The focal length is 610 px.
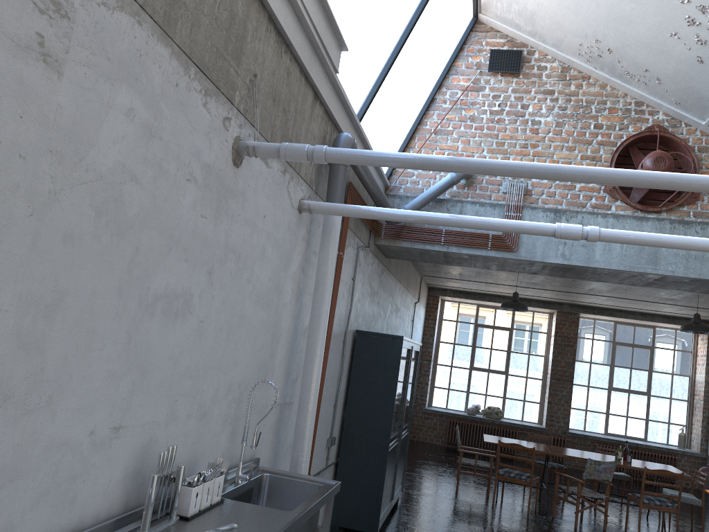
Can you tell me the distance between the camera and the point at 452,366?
16300 mm

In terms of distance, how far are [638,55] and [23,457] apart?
7040mm

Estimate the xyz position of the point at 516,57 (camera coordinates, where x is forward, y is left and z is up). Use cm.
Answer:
(788, -208, 267)

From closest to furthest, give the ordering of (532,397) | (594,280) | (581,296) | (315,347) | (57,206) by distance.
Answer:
(57,206) → (315,347) → (594,280) → (581,296) → (532,397)

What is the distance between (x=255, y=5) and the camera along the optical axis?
351 cm

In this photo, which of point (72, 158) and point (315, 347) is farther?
point (315, 347)

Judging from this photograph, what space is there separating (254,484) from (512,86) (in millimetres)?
6027

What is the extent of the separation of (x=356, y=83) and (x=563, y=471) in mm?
8444

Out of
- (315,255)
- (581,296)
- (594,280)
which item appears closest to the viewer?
(315,255)

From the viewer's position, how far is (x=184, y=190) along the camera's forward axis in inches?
116

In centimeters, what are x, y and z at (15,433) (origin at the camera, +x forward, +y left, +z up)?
(204, 113, -56)

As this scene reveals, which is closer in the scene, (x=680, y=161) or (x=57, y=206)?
(x=57, y=206)

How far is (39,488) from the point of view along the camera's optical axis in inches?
86.0

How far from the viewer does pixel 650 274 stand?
23.7 ft

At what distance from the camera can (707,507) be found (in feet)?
39.4

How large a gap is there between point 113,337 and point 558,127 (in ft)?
21.7

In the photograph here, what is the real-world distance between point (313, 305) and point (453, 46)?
472cm

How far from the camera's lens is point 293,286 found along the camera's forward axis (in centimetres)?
480

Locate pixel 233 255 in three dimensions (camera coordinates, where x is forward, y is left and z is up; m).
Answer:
(3.61, 0.71, 0.06)

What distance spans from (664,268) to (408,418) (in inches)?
159

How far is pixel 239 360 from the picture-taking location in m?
3.88

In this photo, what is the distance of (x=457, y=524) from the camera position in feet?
26.4
